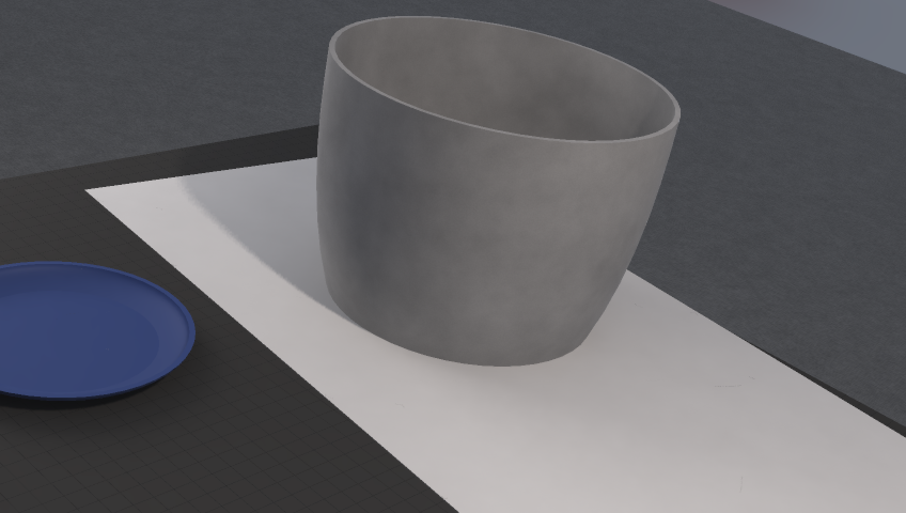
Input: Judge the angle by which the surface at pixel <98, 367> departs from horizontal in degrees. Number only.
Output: 0
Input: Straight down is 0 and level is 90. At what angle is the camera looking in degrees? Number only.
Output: 65
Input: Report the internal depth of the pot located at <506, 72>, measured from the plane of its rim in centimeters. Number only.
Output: 17
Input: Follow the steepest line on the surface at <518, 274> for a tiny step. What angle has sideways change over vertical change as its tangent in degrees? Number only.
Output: 6
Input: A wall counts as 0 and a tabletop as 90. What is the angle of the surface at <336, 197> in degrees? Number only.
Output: 6
